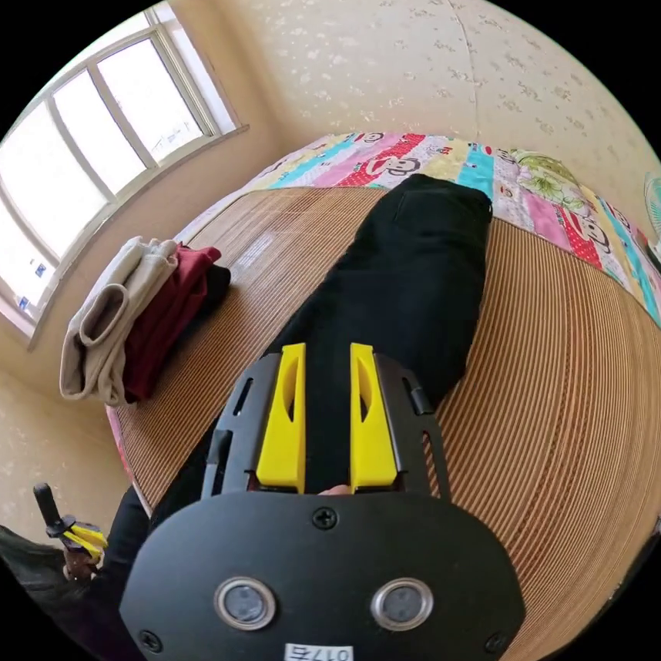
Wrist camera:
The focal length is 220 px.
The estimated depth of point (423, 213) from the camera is 29.7 cm.
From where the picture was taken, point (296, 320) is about 26.3 cm away.
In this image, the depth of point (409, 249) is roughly 27.3 cm.
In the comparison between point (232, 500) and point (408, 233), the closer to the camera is point (232, 500).
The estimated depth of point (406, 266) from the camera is 26.0 cm.
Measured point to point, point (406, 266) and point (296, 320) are 15.4 cm apart.
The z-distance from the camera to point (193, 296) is 28.4 cm.
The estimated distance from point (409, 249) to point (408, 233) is 3.7 cm.
